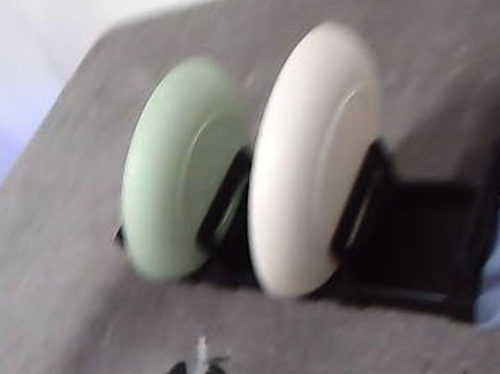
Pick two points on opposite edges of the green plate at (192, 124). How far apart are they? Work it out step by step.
True size ≈ 18.9 cm
Edge pixels: (143, 275), (215, 64)
Size in the image = √((215 − 143)² + (275 − 64)²) = 223 px
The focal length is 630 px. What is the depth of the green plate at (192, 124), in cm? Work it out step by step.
Distance from the camera = focal length × true size / size in the image = 630 × 18.9 / 223 = 53.4 cm
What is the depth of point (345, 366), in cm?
48.6
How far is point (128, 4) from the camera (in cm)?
105.0
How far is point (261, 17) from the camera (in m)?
0.846
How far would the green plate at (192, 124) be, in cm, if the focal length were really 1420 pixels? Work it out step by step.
Distance from the camera = focal length × true size / size in the image = 1420 × 18.9 / 223 = 120.3 cm
